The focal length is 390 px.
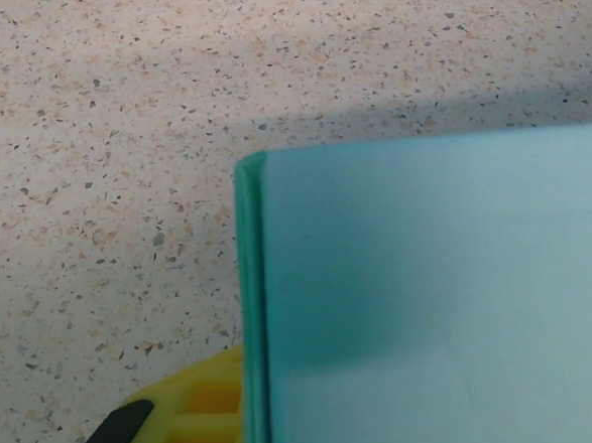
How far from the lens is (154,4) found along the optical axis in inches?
7.57

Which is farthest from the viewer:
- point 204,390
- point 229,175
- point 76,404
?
point 229,175

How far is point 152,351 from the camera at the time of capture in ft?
0.432

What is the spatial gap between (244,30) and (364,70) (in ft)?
0.200

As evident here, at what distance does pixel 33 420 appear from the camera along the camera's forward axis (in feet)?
0.406

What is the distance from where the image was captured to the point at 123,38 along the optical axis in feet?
0.603

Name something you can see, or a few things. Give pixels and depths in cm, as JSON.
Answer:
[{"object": "box sheet", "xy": [430, 297], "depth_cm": 3.9}]

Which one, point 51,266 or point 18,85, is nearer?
point 51,266

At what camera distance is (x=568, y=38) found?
0.184 m

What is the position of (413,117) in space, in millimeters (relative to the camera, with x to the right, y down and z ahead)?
(50, -45, 167)

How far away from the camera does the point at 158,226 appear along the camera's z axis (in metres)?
0.149

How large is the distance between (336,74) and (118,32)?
4.23 inches

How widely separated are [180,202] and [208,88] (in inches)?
2.23

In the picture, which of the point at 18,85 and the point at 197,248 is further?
the point at 18,85

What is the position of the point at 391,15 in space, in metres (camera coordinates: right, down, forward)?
(0.047, -0.101, 0.190)

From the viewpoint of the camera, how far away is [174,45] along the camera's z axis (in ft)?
0.598

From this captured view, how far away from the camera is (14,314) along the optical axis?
0.136 metres

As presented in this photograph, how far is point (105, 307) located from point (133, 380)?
0.090ft
